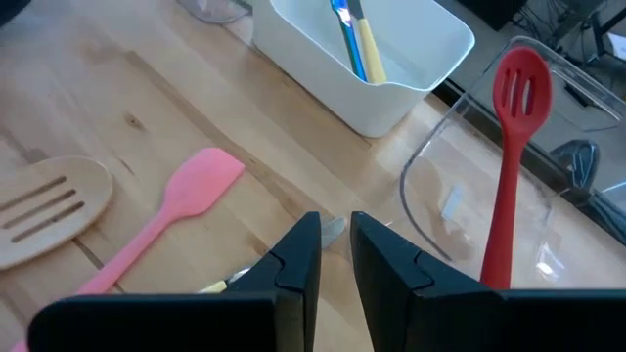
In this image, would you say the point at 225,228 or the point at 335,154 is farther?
the point at 335,154

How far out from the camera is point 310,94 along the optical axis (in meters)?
0.327

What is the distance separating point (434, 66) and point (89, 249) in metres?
0.358

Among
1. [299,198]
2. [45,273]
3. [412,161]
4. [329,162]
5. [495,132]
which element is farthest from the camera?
[495,132]

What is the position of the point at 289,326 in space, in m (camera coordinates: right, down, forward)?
(-0.003, 0.019, 0.040)

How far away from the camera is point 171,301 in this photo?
0.113 ft

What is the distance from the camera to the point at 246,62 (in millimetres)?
324

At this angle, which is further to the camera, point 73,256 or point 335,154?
point 335,154

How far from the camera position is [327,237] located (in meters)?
0.256

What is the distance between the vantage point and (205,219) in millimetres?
236

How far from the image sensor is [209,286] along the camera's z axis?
8.37 inches

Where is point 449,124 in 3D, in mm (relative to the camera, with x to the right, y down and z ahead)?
(158, -57, 363)

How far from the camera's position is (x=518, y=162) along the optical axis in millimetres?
268

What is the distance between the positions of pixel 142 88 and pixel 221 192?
4.74 inches

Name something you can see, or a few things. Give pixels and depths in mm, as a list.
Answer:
- blue handle (354, 39): 320 mm
- red slotted spoon (510, 155): 270 mm

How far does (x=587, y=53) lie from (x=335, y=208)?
3275 mm

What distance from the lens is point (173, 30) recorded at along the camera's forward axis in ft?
1.039

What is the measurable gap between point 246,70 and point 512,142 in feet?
0.830
